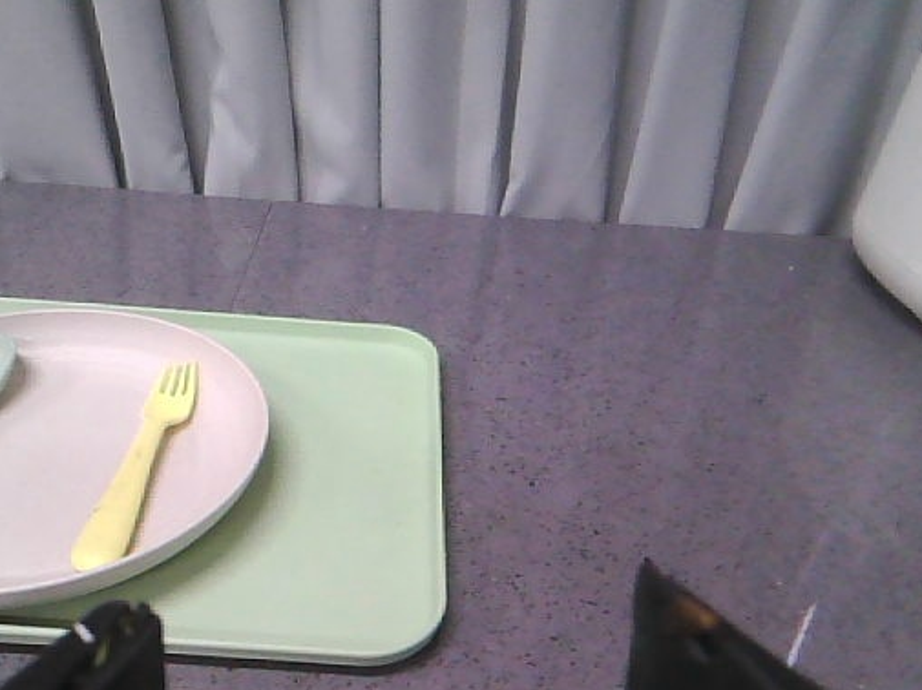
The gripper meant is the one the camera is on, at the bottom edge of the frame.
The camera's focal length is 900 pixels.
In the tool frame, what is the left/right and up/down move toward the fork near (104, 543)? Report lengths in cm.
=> In the gripper frame, pointing the fingers straight at the fork near (104, 543) calls for a shift of 12.3 centimetres to the left and 12.3 centimetres down.
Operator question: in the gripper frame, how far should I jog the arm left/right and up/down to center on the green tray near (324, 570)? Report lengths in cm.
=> Move 2.6 centimetres to the left and 13.6 centimetres down.
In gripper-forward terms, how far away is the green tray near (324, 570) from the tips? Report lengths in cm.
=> The green tray near (324, 570) is 25.3 centimetres ahead.
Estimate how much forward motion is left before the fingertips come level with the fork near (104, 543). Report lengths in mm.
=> I'd say 255 millimetres.
